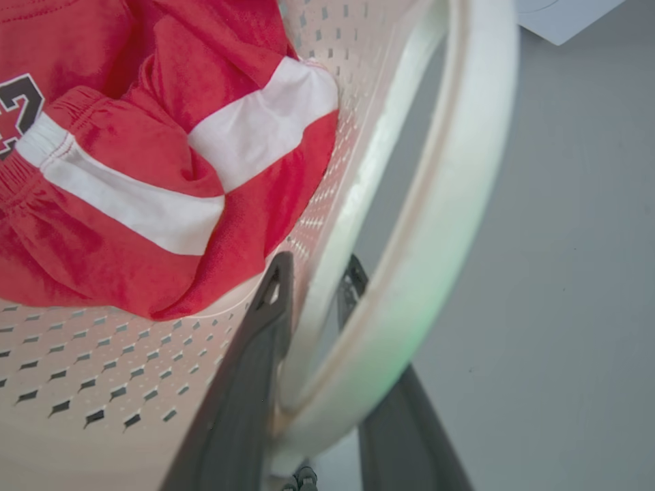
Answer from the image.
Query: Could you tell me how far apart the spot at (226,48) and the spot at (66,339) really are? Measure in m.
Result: approx 0.184 meters
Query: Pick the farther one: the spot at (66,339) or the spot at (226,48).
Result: the spot at (226,48)
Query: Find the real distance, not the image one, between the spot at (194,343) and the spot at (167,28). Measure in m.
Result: Best guess: 0.182 meters.
